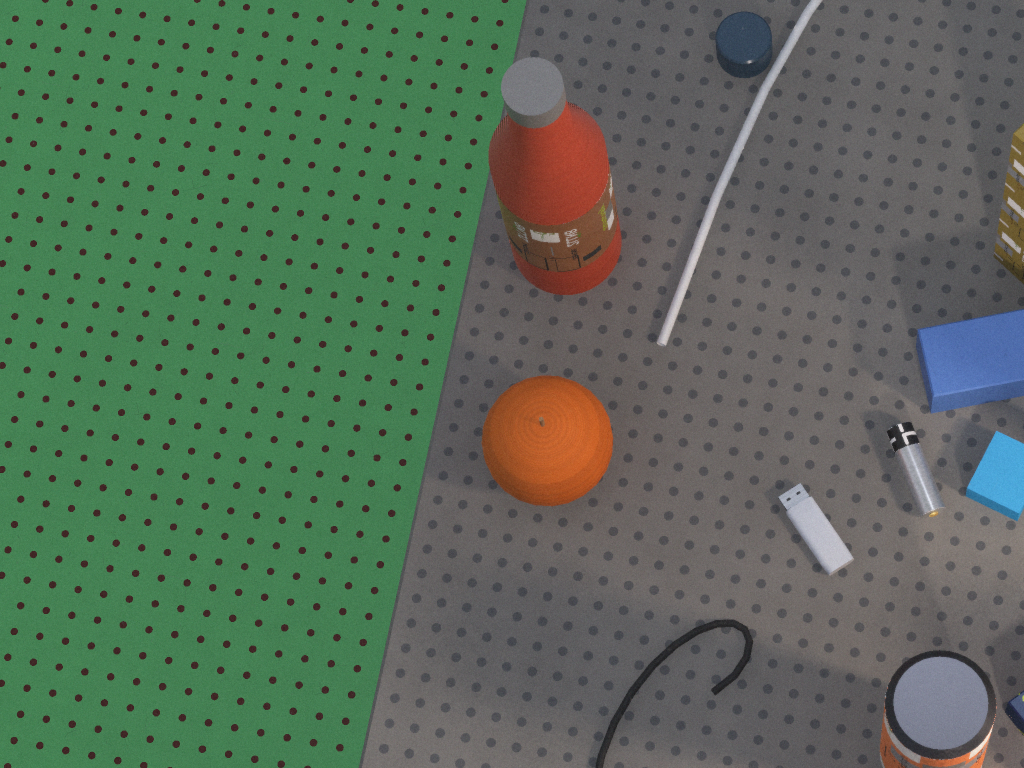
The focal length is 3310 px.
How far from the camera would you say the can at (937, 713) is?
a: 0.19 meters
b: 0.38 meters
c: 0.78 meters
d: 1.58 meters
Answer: d
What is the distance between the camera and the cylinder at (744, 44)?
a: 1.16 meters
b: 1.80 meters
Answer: b
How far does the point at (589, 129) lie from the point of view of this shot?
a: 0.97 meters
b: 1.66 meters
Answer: b
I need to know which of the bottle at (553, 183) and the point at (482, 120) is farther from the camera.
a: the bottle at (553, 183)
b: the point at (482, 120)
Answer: b
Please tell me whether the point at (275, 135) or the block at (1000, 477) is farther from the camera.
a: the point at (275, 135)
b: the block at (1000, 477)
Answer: a
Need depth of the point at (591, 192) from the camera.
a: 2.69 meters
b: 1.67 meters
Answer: b
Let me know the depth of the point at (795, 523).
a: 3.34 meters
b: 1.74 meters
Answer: b
